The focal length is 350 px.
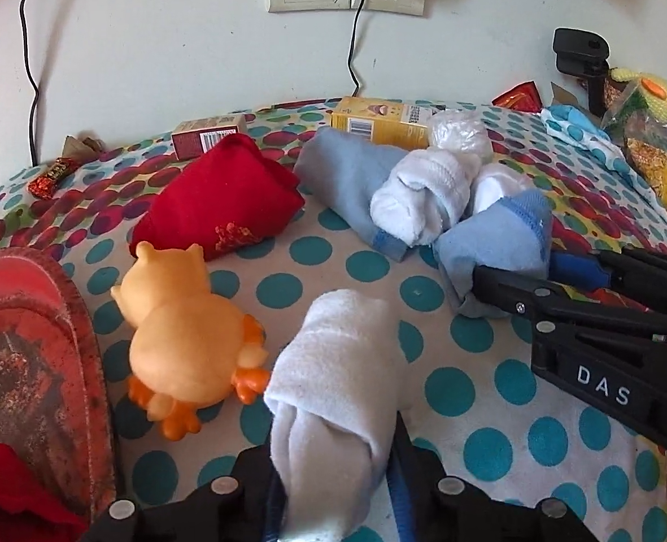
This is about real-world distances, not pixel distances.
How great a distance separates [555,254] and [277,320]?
0.151 m

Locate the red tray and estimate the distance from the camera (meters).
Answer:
(77, 321), 0.121 meters

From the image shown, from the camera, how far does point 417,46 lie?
13.53 inches

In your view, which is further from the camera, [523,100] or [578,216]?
[523,100]

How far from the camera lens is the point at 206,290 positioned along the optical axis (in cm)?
14.2

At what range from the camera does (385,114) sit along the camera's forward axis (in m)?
0.278

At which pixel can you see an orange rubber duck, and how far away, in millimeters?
(190, 332), 115 millimeters

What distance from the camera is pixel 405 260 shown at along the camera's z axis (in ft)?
0.653

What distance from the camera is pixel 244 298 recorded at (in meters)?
0.178

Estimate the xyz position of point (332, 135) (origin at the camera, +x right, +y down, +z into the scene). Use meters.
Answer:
(-0.001, -0.086, 0.206)

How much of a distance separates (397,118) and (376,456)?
0.265m

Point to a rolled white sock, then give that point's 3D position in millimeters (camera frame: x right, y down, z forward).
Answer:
[337, 389], at (1, 33, 94)

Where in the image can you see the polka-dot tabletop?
(484, 479)

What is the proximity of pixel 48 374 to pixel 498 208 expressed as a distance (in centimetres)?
25.5

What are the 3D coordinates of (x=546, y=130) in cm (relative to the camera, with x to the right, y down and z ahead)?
(27.5, -19.8, 36.8)

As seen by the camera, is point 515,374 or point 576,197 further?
point 576,197

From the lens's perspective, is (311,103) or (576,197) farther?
(311,103)

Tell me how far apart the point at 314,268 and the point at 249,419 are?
0.297ft

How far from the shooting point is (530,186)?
0.613 ft

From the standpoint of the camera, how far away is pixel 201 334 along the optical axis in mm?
116

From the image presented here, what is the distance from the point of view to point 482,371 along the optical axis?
0.150 m
